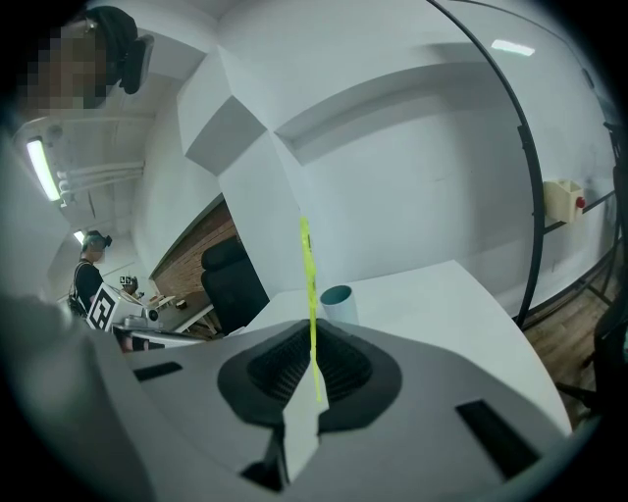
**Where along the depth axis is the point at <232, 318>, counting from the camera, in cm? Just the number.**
89.3

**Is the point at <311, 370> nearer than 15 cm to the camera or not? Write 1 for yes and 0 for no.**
0

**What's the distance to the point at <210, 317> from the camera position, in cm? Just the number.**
184.8

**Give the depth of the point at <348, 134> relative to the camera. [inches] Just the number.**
22.3

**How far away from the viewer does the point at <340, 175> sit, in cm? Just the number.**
64.5

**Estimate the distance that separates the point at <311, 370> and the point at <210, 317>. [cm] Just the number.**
232.6

